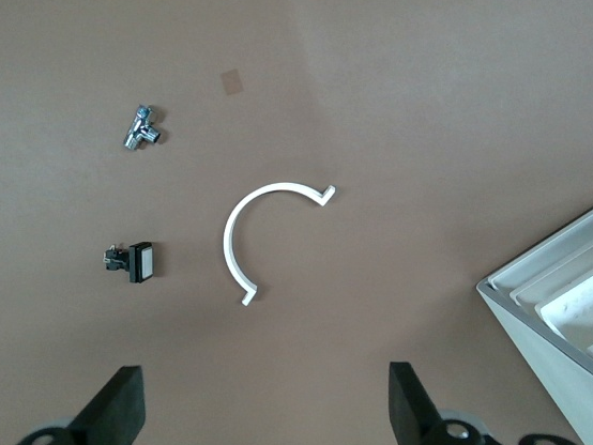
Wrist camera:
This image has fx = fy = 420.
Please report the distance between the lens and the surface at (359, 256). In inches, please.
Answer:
22.4
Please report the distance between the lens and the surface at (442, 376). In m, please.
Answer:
0.596
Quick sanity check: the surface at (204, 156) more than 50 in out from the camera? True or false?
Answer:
false
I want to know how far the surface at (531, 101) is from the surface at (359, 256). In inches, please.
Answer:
11.9
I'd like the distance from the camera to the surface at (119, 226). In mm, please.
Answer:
563
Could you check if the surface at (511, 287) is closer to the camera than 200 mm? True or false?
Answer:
false
